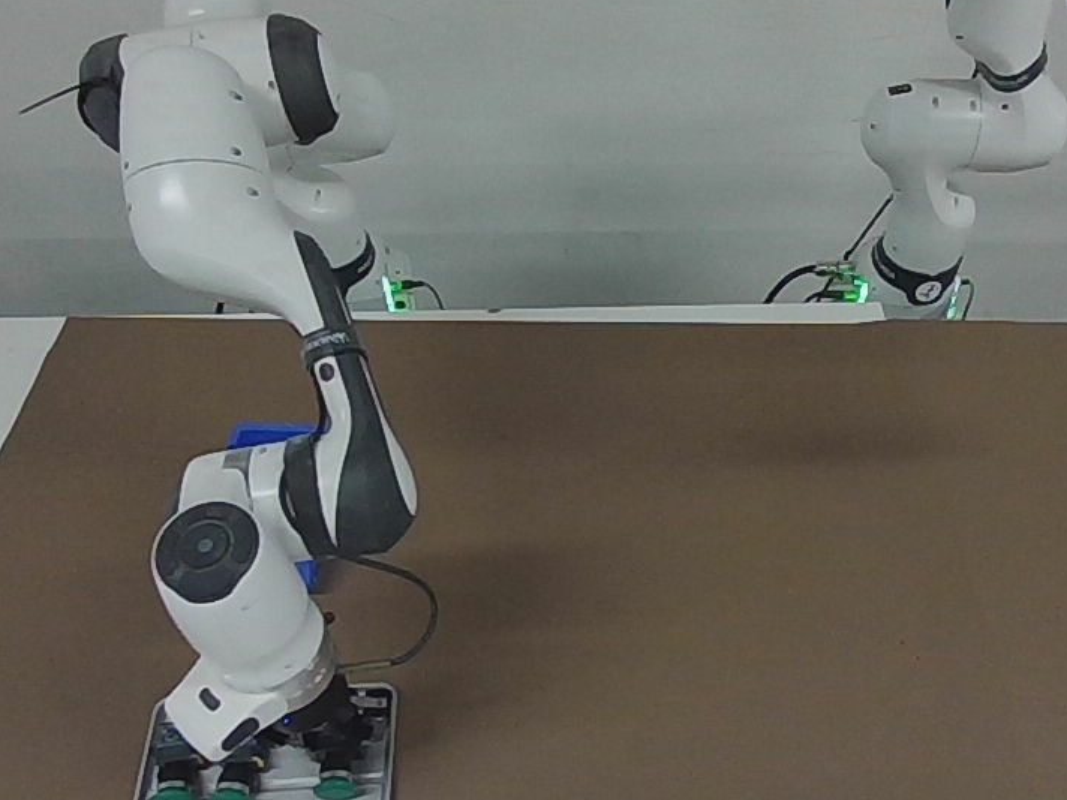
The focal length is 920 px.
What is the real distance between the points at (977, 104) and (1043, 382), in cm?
35.3
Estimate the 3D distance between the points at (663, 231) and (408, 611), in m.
1.19
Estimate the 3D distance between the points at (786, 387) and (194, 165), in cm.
73.2
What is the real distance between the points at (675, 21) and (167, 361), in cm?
98.8
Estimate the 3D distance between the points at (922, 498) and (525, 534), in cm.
46.3
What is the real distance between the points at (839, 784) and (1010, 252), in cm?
149.5
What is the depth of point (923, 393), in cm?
116.9
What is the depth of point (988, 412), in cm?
115.4
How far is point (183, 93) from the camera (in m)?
0.68
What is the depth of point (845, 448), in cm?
112.6
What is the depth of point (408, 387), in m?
1.17
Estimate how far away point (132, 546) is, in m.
1.02
